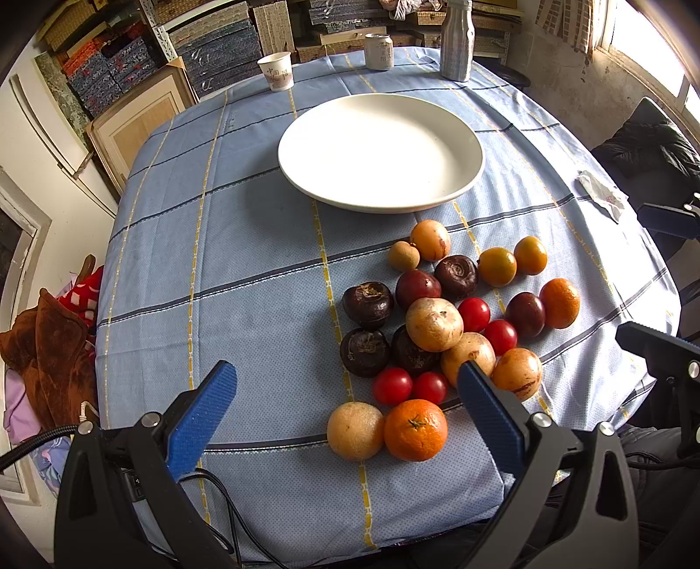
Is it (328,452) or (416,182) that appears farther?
(416,182)

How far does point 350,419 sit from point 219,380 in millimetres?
113

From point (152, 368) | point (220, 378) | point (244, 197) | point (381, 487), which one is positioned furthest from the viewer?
point (244, 197)

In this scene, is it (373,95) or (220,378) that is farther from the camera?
(373,95)

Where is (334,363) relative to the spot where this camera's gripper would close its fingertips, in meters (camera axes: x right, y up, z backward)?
(-0.010, -0.030, -0.095)

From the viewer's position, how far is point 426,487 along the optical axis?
0.16m

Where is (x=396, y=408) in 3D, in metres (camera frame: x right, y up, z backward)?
(0.034, -0.083, -0.170)

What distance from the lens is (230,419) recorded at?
0.21 m

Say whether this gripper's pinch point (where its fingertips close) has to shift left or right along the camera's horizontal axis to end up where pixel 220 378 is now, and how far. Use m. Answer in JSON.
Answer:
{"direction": "left", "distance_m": 0.050}

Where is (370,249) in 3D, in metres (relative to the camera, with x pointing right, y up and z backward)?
(0.025, 0.039, -0.268)

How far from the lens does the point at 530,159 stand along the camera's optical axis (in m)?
0.30

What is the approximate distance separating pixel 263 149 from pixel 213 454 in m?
0.41

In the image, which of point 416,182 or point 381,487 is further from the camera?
point 416,182

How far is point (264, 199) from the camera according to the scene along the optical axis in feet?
1.03

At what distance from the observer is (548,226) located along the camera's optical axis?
25.5cm

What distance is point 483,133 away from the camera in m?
0.33

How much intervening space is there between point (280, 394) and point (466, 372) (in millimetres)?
169

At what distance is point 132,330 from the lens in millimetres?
258

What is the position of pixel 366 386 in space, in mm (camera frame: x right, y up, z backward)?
(17, -82, -214)

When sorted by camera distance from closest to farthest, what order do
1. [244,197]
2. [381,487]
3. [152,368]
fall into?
1. [381,487]
2. [152,368]
3. [244,197]

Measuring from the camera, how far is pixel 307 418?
0.678 ft

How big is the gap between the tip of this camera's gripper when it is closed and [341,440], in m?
0.08

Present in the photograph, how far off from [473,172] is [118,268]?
0.50m

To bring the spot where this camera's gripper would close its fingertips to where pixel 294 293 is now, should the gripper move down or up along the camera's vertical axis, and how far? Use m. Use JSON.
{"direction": "up", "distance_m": 0.031}

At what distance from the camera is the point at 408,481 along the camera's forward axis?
162 millimetres

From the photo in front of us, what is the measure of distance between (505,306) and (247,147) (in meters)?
0.42

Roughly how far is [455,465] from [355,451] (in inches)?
3.16
